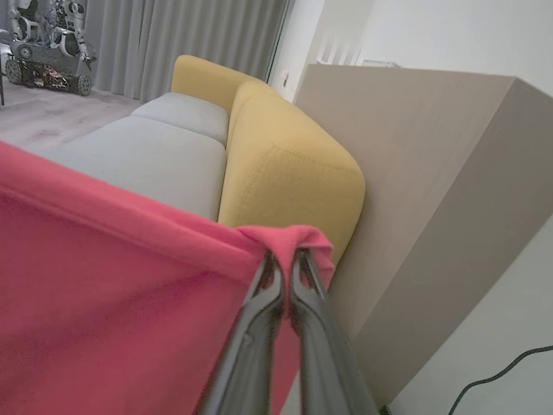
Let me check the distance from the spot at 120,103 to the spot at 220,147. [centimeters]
The distance is about 215.2 cm.

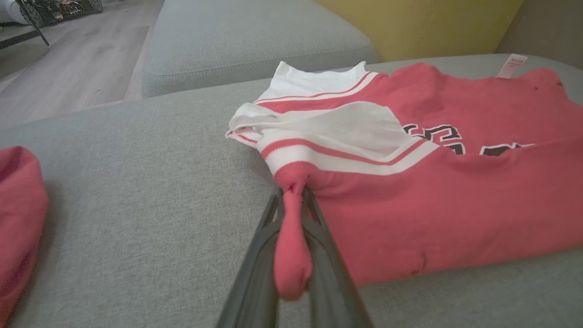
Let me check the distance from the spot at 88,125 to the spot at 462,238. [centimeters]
The distance is about 38.0 cm.

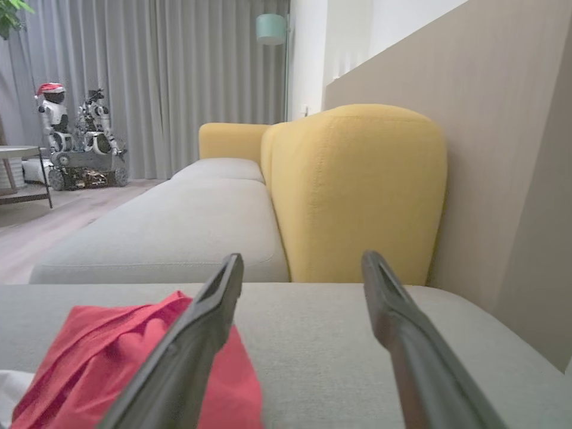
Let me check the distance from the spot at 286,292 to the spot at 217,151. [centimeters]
The distance is about 264.8 cm.

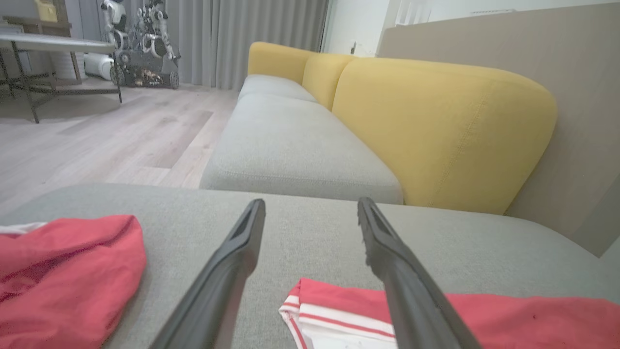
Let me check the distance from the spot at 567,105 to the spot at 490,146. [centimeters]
The distance is about 28.1 cm.

